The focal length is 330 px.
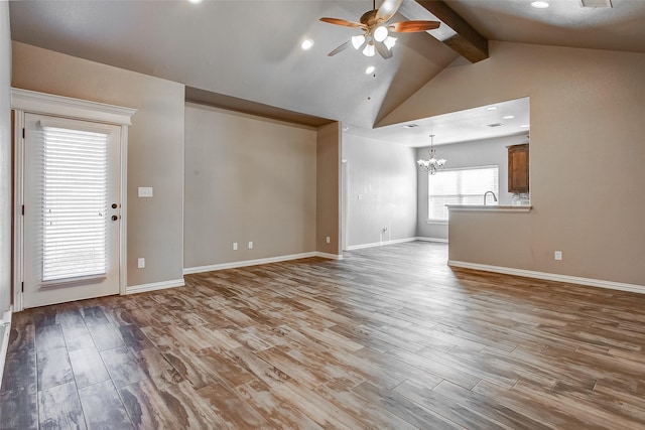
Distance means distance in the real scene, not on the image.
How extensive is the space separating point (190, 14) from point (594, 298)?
5757mm

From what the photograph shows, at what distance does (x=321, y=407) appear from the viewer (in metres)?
1.85

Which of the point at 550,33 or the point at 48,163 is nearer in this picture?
the point at 48,163

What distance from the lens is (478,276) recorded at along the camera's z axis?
512 cm

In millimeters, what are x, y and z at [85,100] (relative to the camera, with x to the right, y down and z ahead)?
(-2747, -1330, 3771)

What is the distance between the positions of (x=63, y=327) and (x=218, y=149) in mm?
3447

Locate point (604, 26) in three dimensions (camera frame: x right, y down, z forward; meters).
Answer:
(3.20, -2.14, 3.71)

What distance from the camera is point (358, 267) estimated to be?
231 inches

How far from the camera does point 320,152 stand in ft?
23.1

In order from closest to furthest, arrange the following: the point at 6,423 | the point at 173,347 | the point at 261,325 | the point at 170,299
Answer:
the point at 6,423 < the point at 173,347 < the point at 261,325 < the point at 170,299

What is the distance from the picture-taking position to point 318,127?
7.00 metres

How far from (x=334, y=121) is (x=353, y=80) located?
1.17m

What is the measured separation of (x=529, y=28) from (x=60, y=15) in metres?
5.54

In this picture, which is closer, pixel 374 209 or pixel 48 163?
pixel 48 163

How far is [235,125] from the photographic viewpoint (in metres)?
5.84

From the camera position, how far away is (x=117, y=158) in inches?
156

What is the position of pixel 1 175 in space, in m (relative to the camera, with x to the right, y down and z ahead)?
(-2.29, -0.28, 2.32)

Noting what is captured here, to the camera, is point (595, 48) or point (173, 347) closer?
point (173, 347)

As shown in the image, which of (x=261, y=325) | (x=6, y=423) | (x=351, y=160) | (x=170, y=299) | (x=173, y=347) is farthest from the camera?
(x=351, y=160)

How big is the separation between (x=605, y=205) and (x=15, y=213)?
712cm

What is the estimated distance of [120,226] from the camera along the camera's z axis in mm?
4016

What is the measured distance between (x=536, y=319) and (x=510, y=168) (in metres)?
4.66

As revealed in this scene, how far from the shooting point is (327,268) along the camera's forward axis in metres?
5.76
